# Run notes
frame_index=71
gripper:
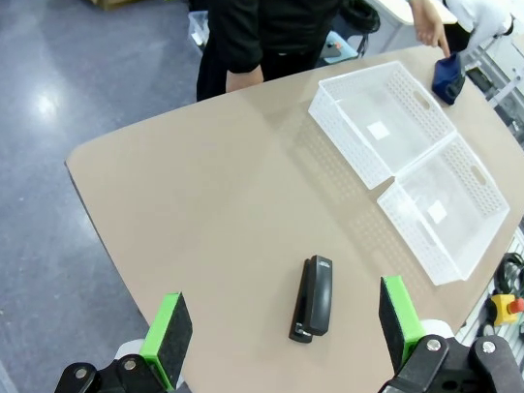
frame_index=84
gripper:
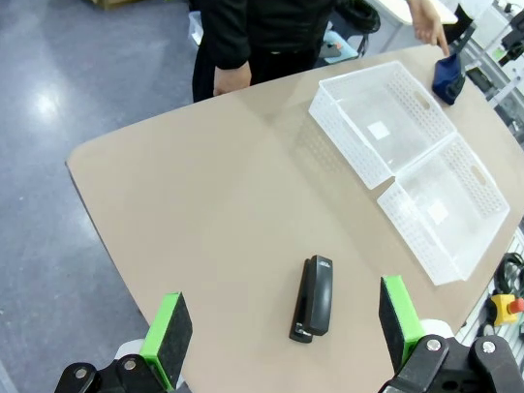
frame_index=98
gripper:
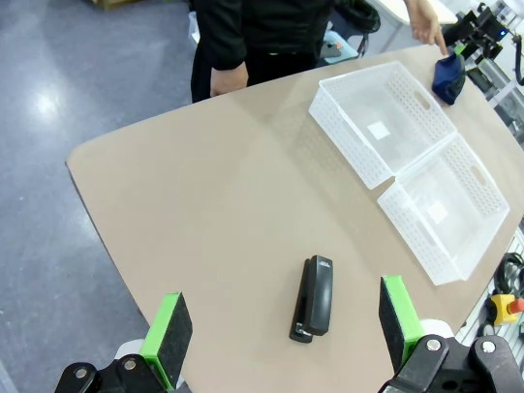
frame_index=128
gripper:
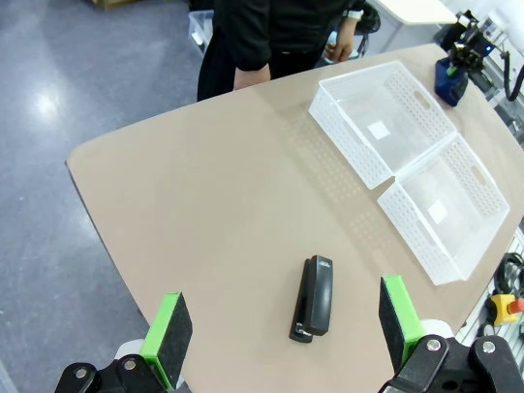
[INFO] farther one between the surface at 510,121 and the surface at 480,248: The surface at 510,121
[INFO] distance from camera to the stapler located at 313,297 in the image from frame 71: 43.8 cm
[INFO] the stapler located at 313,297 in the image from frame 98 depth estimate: 43.8 cm
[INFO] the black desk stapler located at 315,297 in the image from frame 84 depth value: 43.8 cm
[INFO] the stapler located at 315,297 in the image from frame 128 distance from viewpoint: 43.8 cm
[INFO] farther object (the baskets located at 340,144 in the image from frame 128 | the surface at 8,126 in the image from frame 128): The surface at 8,126 in the image from frame 128
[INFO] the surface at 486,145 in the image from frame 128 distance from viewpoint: 86.4 cm
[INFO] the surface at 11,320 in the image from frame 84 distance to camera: 98.5 cm
